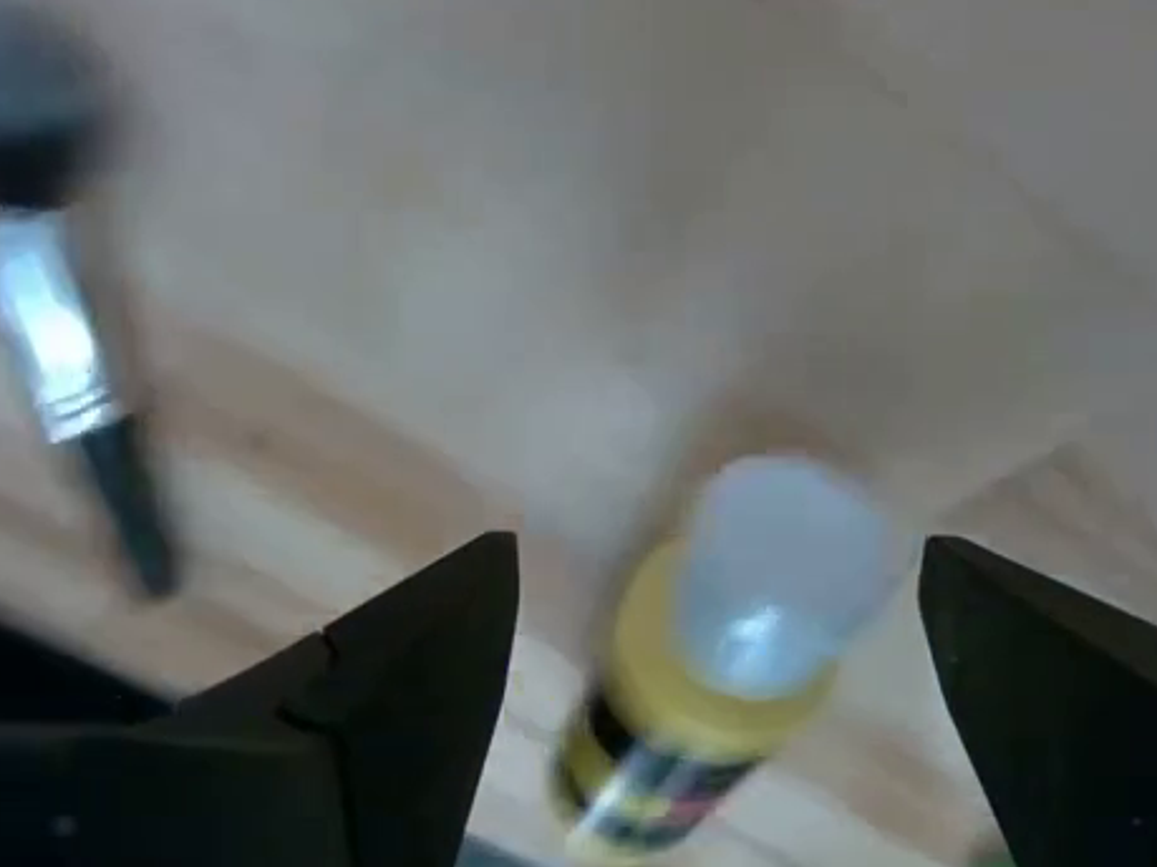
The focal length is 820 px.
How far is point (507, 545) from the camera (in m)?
0.103
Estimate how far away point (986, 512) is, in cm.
12.2
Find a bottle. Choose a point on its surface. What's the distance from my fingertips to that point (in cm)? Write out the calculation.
Where the fingertips would meet: at (727, 567), depth: about 10.9 cm
Bottle: at (749, 601), depth: about 10.4 cm
Forward = object depth - fingertip depth = 10.4 - 10.9 = -0.5 cm
Right of the fingertips: about 0.2 cm
Down from the fingertips: about 0.3 cm
Total distance = sqrt(forward^2 + right^2 + down^2) = sqrt((-0.5)^2 + 0.2^2 + 0.3^2) = 0.6 cm
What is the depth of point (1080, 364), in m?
0.101
